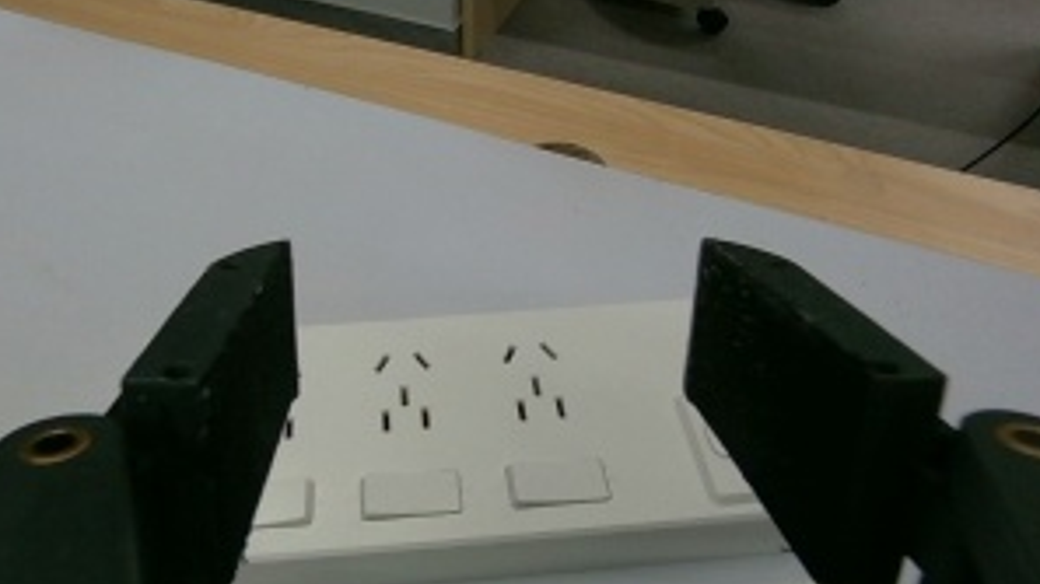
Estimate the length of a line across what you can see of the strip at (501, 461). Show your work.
Physical size ~ 8.5 cm
Endpoints: (491, 317), (509, 572)
Size in pixels = sqrt((509 - 491)**2 + (572 - 317)**2) = 256 px
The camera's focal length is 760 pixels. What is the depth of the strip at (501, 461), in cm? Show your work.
Distance from the camera = focal length * physical size / size in pixels = 760 * 8.5 / 256 = 25.2 cm
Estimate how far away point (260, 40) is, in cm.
51.7
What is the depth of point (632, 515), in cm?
21.8
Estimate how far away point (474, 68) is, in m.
0.485
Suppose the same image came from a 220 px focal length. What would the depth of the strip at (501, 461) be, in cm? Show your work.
Distance from the camera = focal length * physical size / size in pixels = 220 * 8.5 / 256 = 7.3 cm
